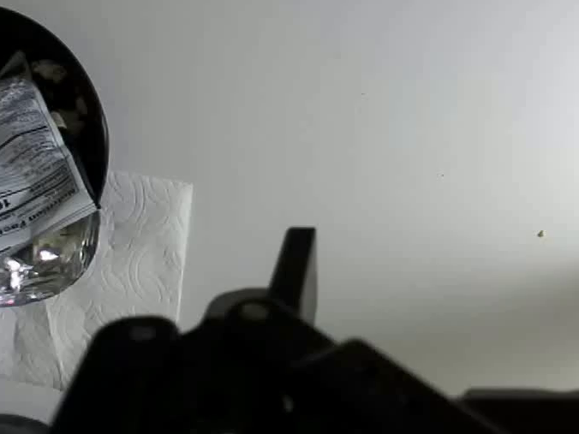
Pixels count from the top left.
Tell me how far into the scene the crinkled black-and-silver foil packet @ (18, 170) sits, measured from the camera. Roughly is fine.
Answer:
around 44 cm
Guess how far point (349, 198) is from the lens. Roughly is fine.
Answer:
around 45 cm
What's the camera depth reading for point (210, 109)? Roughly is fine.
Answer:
around 46 cm
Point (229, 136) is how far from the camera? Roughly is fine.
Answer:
around 46 cm
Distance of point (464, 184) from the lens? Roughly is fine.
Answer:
around 43 cm
